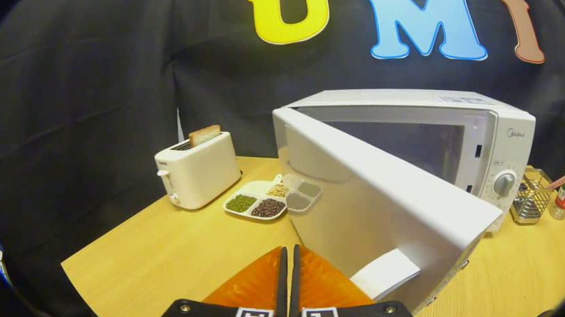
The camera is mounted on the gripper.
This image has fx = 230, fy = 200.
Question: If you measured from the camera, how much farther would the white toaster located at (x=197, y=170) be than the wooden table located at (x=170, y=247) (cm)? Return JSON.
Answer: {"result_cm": 11.3}

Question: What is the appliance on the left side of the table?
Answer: A white toaster

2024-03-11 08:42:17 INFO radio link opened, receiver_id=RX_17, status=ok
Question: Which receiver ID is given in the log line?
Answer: RX_17

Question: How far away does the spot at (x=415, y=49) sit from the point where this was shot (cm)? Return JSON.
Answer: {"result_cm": 48.4}

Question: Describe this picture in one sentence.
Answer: A gripper with orange fingers faces a light wooden table holding a white microwave with its door open, a toaster with bread in it, and a divided tray of small food pieces, in front of a black backdrop.

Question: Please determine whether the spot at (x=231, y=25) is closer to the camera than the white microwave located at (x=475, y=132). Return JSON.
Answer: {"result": false}

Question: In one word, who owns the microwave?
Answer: Unknown

